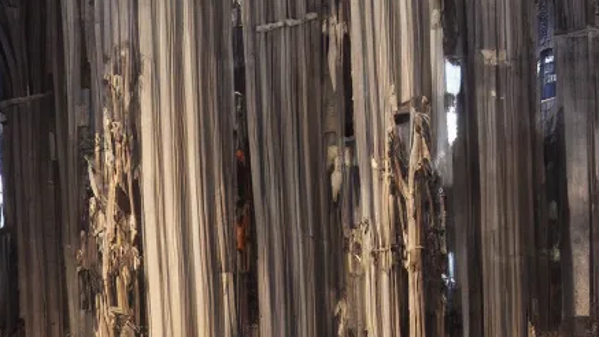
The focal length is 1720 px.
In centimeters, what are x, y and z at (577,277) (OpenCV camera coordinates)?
(478, 189, 3017)

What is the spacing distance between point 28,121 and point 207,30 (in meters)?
19.6

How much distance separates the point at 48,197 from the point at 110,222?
54.0 ft

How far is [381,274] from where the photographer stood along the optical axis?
21.7 meters

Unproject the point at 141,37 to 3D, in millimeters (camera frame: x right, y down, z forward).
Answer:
(-2442, -2032, 26728)

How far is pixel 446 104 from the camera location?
23.4m

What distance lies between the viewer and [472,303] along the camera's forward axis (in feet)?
79.7

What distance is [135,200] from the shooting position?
1041 inches

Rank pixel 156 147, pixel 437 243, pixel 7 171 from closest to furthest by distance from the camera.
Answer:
1. pixel 437 243
2. pixel 156 147
3. pixel 7 171

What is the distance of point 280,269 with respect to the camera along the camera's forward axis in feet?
84.2

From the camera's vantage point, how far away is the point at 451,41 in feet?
96.0

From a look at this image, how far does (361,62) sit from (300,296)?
13.0ft

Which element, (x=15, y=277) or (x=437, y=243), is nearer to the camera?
(x=437, y=243)

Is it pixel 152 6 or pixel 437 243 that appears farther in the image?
pixel 152 6

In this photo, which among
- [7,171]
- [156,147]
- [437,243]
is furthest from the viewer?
[7,171]

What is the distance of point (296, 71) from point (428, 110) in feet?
14.9

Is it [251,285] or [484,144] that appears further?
[251,285]

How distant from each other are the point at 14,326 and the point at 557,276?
20.3m

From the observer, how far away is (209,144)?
25497 mm

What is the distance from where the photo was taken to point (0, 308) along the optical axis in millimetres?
48313

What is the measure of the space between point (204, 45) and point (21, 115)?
1973 centimetres

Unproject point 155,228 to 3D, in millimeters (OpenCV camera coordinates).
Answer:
(-2125, 880, 25428)

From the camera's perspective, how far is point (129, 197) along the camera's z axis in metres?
26.4
